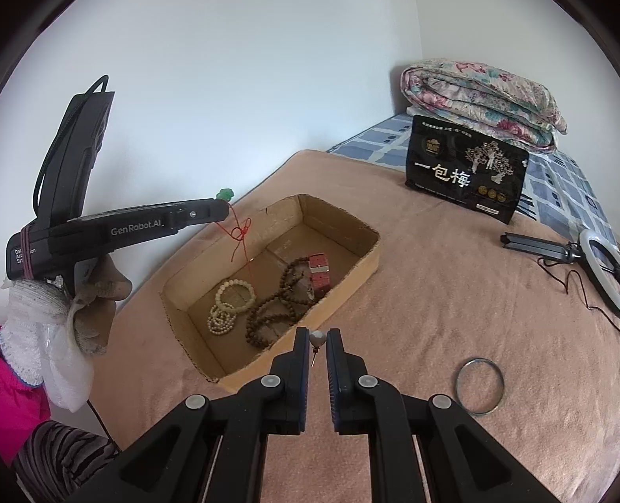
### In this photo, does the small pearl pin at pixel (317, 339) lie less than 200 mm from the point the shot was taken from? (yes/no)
yes

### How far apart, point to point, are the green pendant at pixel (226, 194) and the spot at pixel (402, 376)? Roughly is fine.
257 mm

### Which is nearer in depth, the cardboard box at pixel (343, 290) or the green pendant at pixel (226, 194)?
the green pendant

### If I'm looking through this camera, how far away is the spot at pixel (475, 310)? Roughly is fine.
257 mm

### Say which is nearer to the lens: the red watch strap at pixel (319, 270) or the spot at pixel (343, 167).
the red watch strap at pixel (319, 270)

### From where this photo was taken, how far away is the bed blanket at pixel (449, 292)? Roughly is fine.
284 mm

